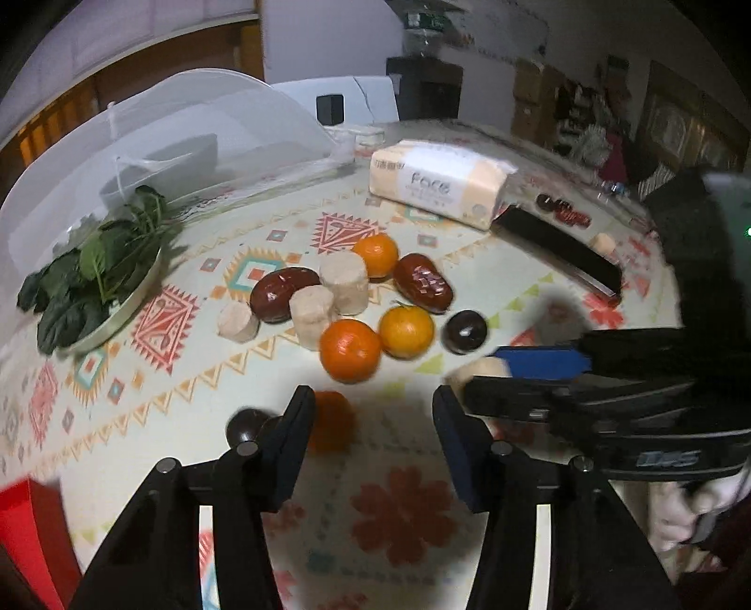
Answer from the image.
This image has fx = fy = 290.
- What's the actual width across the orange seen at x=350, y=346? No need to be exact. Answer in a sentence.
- That'd be about 33 mm.
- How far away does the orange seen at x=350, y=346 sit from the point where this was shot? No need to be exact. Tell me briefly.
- Around 149 mm.
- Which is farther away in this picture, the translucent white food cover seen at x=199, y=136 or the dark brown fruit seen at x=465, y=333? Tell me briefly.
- The translucent white food cover.
